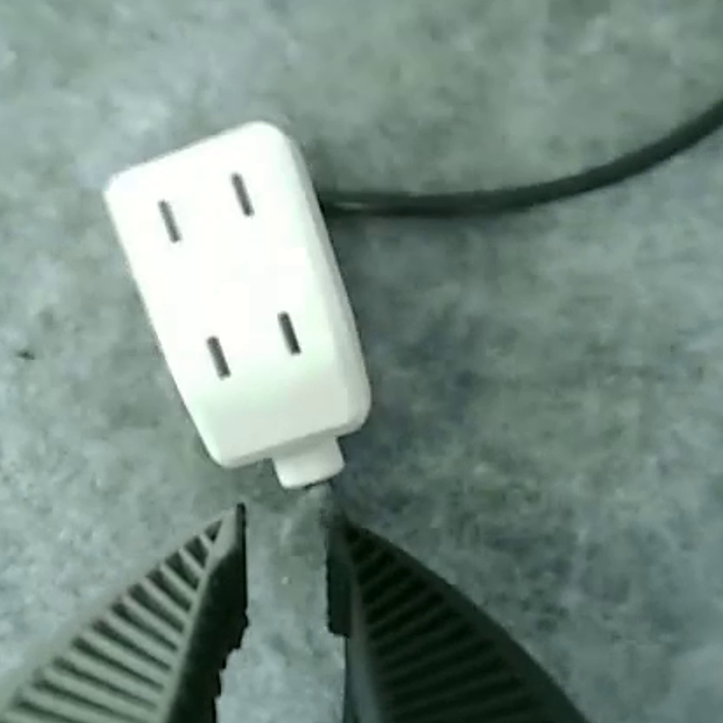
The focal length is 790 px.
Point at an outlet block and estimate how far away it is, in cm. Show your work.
Location: (243, 293)
Edge pixels: (191, 146), (316, 483)
Size in the image = √((316 - 191)² + (483 - 146)²) = 359 px
Actual size ≈ 5.8 cm
Distance = focal length × actual size / size in the image = 790 × 5.8 / 359 = 12.8 cm
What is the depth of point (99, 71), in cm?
14.7
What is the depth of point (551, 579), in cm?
14.2
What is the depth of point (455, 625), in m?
0.10
